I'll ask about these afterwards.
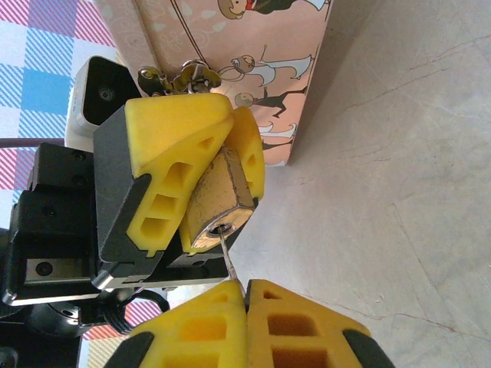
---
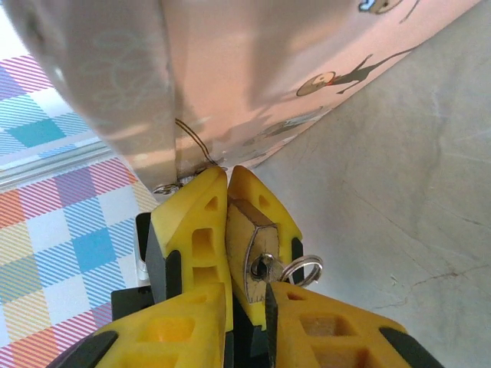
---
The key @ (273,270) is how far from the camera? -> 104 mm
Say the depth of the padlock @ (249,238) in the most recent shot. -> 100 mm
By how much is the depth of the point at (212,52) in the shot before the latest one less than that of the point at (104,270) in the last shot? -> 605 mm
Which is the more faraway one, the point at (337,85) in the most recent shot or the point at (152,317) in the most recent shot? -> the point at (337,85) in the most recent shot
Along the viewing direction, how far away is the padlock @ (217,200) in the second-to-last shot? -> 100 mm
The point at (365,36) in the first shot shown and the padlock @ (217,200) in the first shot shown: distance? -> 148 mm
